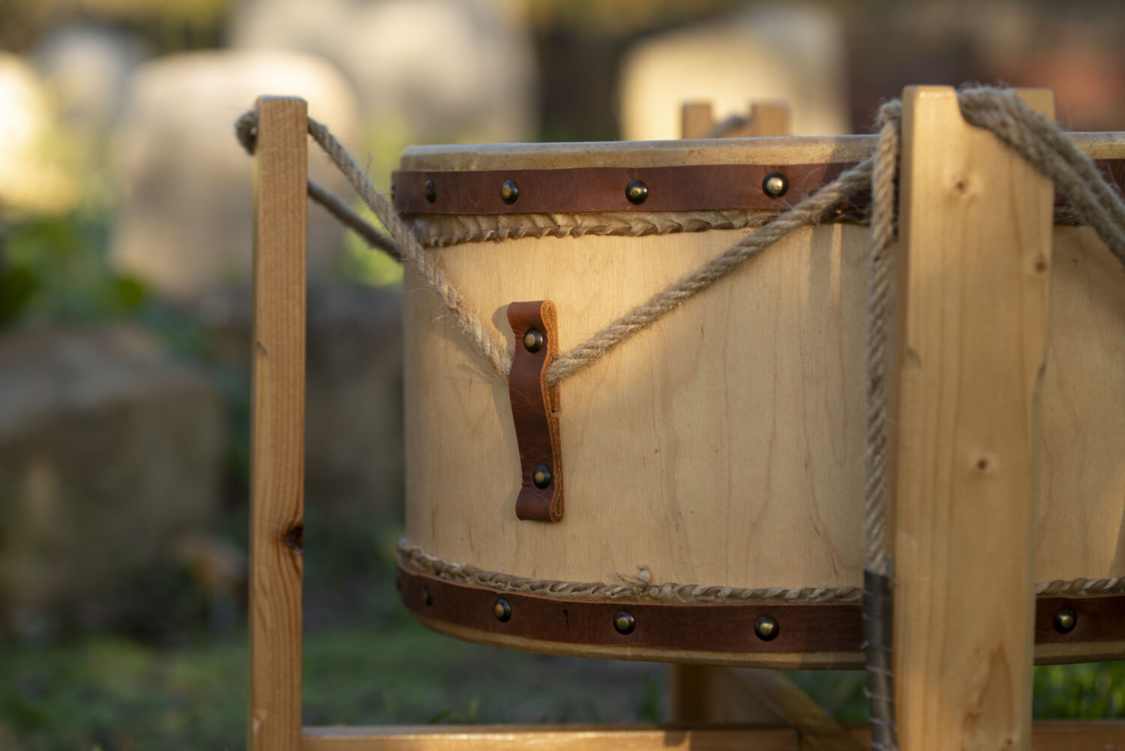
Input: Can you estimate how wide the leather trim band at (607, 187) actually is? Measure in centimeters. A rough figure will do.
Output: ~2 centimeters
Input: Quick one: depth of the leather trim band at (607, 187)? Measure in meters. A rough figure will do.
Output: ~0.84 meters
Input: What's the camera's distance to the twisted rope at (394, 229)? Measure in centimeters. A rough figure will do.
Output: ~89 centimeters
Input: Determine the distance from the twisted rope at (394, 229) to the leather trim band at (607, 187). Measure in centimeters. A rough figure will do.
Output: ~13 centimeters
